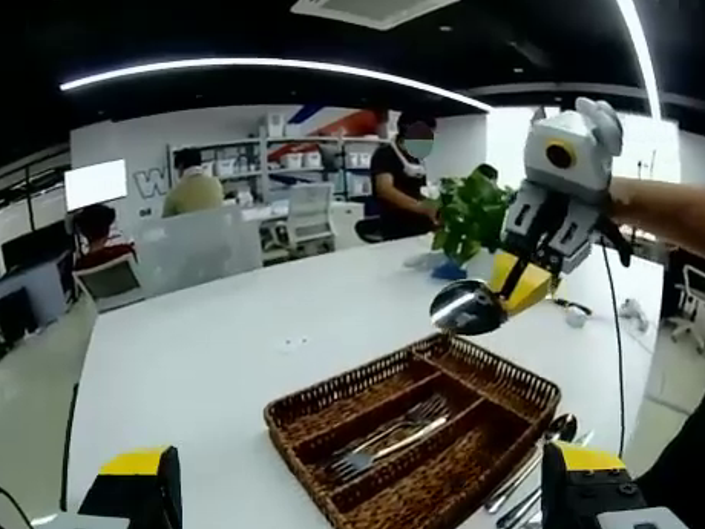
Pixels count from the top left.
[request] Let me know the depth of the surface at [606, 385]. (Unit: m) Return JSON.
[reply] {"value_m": 0.425}
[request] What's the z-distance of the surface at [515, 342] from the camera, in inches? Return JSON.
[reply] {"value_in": 23.7}
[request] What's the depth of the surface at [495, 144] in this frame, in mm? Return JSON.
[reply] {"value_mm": 5183}
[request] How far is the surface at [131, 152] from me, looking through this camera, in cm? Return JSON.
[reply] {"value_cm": 367.3}
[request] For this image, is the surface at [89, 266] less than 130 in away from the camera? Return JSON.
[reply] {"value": true}
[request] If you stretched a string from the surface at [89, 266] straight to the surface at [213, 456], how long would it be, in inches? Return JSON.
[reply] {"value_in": 71.0}
